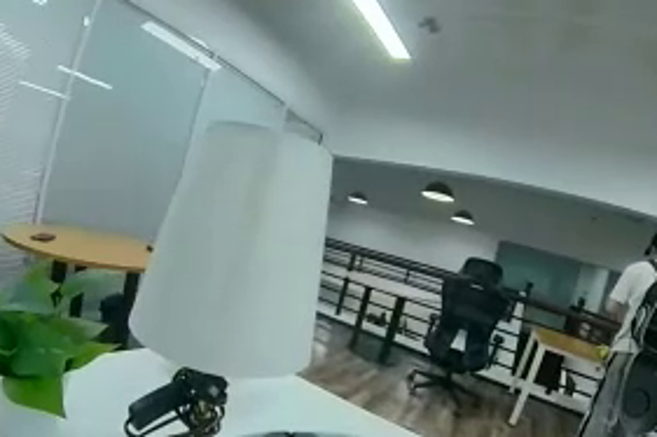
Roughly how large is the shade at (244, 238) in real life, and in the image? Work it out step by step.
Real size ~ 16.4 cm
Edges: (211, 373), (271, 132)
Size in the image = sqrt((271 - 211)**2 + (373 - 132)**2) = 248 px
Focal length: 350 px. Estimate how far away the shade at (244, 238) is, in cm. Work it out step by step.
Depth = focal length * real size / size in the image = 350 * 16.4 / 248 = 23.1 cm
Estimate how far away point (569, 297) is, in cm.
347.6
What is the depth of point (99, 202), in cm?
222.8
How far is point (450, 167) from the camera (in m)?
3.289
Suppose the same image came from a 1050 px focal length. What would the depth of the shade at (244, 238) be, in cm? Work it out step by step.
Depth = focal length * real size / size in the image = 1050 * 16.4 / 248 = 69.4 cm
